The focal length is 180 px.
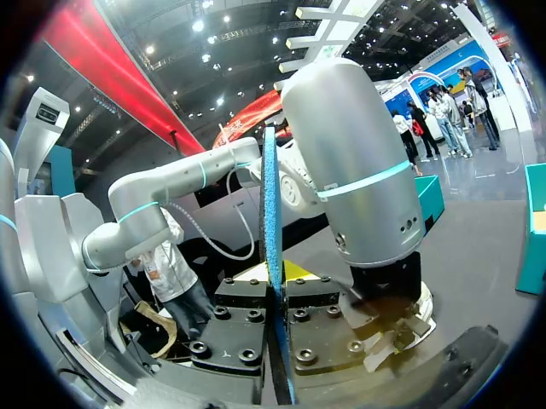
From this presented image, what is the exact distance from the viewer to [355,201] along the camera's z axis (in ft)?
0.415

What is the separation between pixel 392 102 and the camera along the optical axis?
18.684 feet

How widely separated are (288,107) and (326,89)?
4.2cm

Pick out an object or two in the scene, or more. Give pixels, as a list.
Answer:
- insole [271, 214]

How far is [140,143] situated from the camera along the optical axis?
5388 millimetres

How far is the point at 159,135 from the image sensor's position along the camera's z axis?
559.0 centimetres

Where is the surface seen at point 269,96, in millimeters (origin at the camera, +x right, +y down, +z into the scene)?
(-329, -4191, 6820)

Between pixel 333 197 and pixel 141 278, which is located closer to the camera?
pixel 333 197

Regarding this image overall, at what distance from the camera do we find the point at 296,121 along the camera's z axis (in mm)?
149

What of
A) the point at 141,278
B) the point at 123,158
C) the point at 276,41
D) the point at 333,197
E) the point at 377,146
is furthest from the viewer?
the point at 123,158

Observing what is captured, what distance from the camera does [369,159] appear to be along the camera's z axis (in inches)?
4.61

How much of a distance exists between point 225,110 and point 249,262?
6322 mm

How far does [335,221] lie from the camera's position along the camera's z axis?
149 millimetres

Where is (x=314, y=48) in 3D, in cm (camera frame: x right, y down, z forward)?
(144.7, -570.2, 519.0)

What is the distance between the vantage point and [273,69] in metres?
5.770

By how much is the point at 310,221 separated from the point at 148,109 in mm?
6047

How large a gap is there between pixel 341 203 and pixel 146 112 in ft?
22.222

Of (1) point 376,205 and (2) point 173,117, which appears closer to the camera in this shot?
(1) point 376,205
